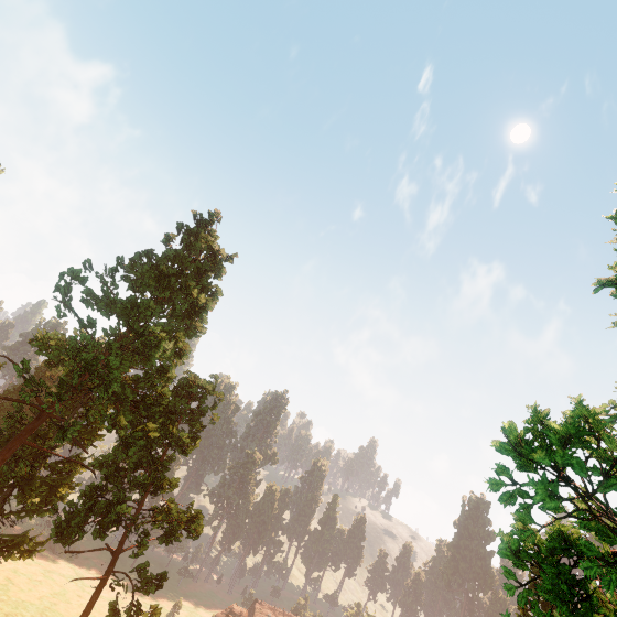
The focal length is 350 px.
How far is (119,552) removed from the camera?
2766 cm

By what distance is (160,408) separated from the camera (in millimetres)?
28932

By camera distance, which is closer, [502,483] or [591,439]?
[502,483]

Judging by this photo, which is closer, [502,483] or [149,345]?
[502,483]

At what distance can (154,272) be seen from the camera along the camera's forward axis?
3076 cm

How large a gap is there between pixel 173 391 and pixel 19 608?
46.4 m

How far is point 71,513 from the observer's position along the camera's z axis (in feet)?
84.4

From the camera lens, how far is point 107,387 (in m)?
25.7

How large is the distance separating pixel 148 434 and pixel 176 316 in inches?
382

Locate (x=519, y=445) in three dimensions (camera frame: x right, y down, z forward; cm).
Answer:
(190, 124, 308)

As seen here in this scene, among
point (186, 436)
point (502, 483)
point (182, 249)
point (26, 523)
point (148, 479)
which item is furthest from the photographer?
point (26, 523)

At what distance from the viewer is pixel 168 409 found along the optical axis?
3182cm

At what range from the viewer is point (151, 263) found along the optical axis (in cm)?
3100

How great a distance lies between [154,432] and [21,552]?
18.4 m

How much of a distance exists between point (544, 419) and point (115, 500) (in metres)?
30.6

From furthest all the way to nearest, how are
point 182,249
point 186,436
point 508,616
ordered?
point 182,249 > point 186,436 > point 508,616

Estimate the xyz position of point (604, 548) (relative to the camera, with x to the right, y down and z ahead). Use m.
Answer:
(3.18, 2.59, 3.61)

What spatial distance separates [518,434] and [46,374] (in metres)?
67.4

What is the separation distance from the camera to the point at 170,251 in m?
34.1

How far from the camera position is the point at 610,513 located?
8.44 feet

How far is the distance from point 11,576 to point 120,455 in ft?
177

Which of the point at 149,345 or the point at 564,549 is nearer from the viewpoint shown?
the point at 564,549

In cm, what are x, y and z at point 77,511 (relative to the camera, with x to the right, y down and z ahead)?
(-1701, 1504, 2550)
